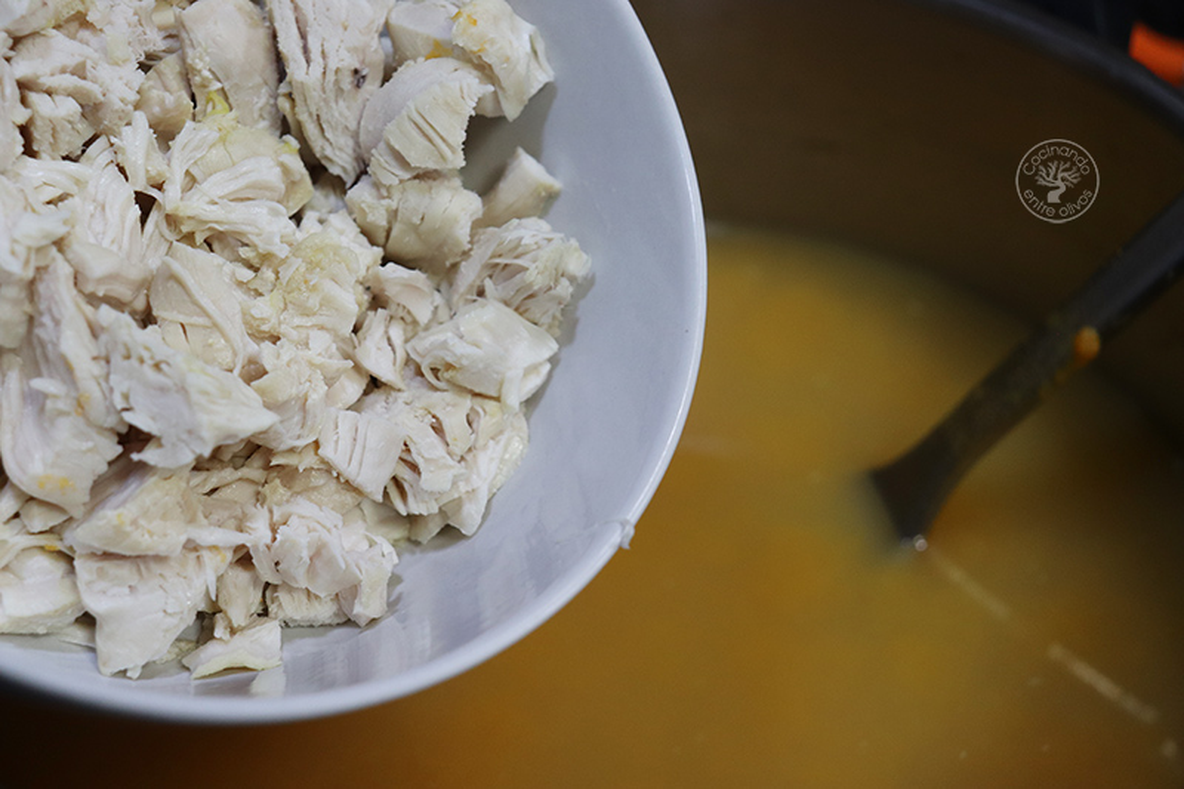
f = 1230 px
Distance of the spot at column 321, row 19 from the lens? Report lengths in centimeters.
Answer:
28.2 cm
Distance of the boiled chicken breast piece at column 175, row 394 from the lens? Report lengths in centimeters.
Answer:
23.3 cm
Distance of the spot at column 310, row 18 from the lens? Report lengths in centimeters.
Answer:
28.2 cm
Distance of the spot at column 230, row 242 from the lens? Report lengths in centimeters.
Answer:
27.1 cm
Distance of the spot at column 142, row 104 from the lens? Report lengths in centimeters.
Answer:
27.1 cm
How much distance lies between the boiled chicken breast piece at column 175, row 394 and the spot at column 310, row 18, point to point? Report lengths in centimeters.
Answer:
10.0 cm
